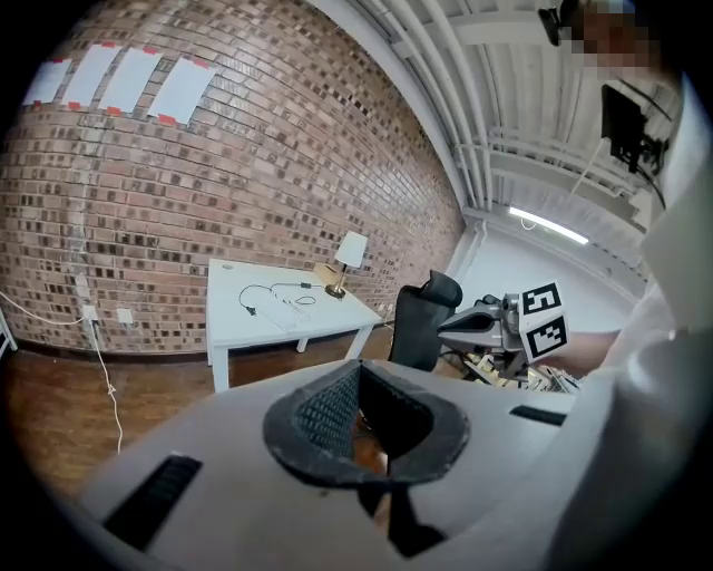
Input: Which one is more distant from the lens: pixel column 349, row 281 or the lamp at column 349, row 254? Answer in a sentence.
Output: Of pixel column 349, row 281 and the lamp at column 349, row 254, the one sitting further away is pixel column 349, row 281.
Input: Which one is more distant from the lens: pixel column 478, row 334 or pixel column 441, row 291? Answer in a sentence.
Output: Of pixel column 478, row 334 and pixel column 441, row 291, the one sitting further away is pixel column 441, row 291.
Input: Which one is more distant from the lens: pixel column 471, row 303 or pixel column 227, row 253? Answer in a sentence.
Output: Of pixel column 471, row 303 and pixel column 227, row 253, the one sitting further away is pixel column 471, row 303.
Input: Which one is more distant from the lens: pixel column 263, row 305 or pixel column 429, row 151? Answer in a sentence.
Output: Of pixel column 263, row 305 and pixel column 429, row 151, the one sitting further away is pixel column 429, row 151.
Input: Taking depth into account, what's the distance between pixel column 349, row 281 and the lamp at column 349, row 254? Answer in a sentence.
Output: Between pixel column 349, row 281 and the lamp at column 349, row 254, the distance is 66 centimetres.
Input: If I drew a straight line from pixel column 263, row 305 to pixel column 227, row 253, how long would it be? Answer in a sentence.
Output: In the real scene, pixel column 263, row 305 and pixel column 227, row 253 are separated by 45 centimetres, point to point.
